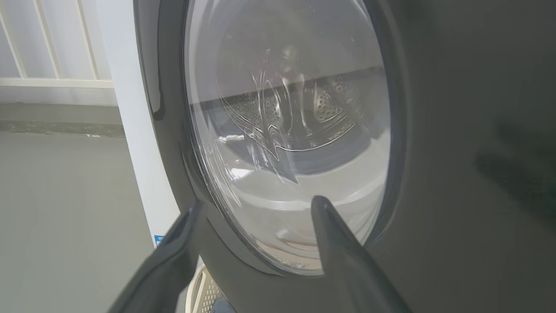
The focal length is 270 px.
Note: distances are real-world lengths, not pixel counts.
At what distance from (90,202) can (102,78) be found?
2.208 feet

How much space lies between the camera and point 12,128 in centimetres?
117.4

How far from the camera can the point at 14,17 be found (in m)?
1.02

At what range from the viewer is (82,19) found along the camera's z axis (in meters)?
1.07

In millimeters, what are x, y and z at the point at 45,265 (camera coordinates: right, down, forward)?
(-574, 269, 613)

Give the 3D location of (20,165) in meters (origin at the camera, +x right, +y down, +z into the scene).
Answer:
(-1.015, 0.035, 0.975)

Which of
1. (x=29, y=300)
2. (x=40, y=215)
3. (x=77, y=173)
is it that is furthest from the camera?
(x=77, y=173)

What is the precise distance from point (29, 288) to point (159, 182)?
43.1 centimetres

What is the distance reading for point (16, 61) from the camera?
1102 mm

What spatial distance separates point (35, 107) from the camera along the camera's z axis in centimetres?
126.6

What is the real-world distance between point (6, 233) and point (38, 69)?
0.84 meters

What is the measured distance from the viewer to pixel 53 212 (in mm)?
771

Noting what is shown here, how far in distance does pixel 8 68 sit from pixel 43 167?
56.0 centimetres

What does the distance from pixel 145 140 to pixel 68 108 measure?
1195 millimetres

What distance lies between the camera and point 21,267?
0.60m

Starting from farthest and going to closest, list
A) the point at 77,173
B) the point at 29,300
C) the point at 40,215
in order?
the point at 77,173 > the point at 40,215 > the point at 29,300

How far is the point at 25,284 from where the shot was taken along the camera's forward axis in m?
0.56

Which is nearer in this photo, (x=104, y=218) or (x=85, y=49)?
(x=104, y=218)

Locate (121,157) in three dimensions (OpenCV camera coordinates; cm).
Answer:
(-65.2, 0.4, 108.0)

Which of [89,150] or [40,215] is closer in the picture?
[40,215]

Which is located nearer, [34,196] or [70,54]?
[34,196]

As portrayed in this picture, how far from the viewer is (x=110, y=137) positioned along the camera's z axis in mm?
1231

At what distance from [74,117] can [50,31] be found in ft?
1.26
